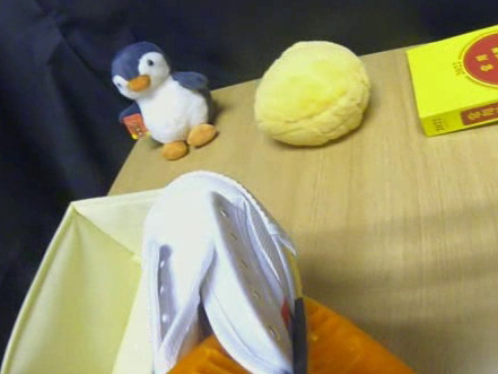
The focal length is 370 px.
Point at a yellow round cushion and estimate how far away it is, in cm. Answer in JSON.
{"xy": [311, 96], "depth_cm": 45.5}
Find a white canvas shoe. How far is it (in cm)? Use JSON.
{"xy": [220, 268], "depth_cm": 12.1}
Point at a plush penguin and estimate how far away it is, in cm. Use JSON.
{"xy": [169, 96], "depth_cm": 58.6}
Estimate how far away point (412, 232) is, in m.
0.37
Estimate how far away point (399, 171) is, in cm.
43.0
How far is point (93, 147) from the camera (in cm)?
95.3
